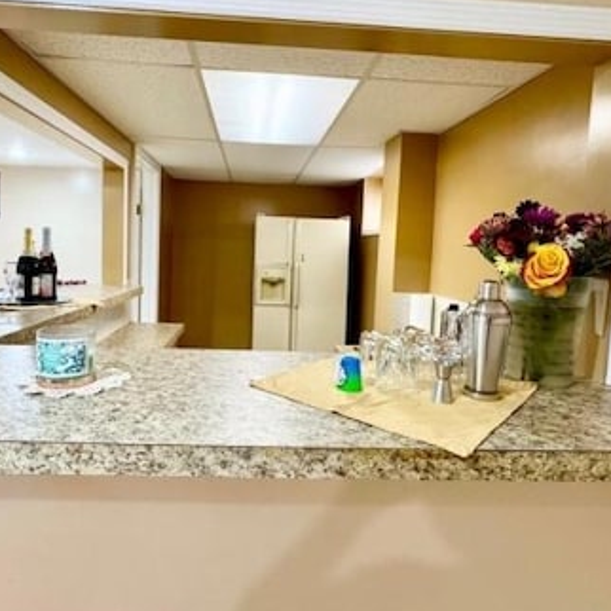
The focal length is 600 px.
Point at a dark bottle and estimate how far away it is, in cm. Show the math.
Position in the image: (46, 266)
Endpoints: (46, 228), (48, 298)
Apparent span = √((48 - 46)² + (298 - 228)²) = 70 px
Real span ≈ 29.8 cm
Depth = focal length × real span / apparent span = 600 × 29.8 / 70 = 255.4 cm
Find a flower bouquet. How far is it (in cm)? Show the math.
Position in the image: (549, 279)
Endpoints: (536, 380), (556, 211)
Apparent span = √((556 - 536)² + (380 - 211)²) = 170 px
Real span ≈ 37.0 cm
Depth = focal length × real span / apparent span = 600 × 37.0 / 170 = 130.6 cm
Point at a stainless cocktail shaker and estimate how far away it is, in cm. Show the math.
Position in the image: (484, 340)
Endpoints: (481, 397), (488, 281)
Apparent span = √((488 - 481)² + (397 - 281)²) = 116 px
Real span ≈ 23.5 cm
Depth = focal length × real span / apparent span = 600 × 23.5 / 116 = 121.6 cm
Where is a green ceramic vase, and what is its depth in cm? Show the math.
Position in the image: (545, 334)
Endpoints: (537, 382), (568, 283)
Apparent span = √((568 - 537)² + (382 - 283)²) = 104 px
Real span ≈ 22.8 cm
Depth = focal length × real span / apparent span = 600 × 22.8 / 104 = 131.5 cm
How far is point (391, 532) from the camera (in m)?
1.404
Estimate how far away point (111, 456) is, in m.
0.943
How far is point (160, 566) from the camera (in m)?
1.373
